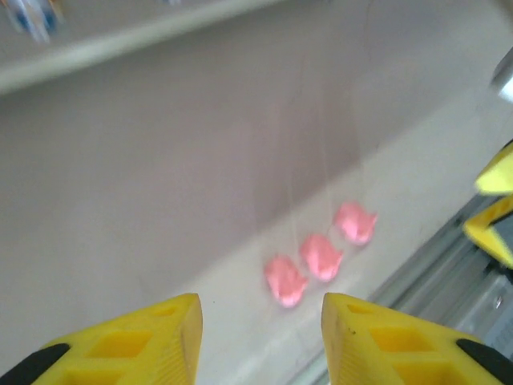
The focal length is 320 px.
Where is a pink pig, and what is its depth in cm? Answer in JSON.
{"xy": [353, 220], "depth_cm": 32.4}
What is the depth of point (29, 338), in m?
0.238
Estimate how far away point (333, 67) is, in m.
0.392
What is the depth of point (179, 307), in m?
0.080
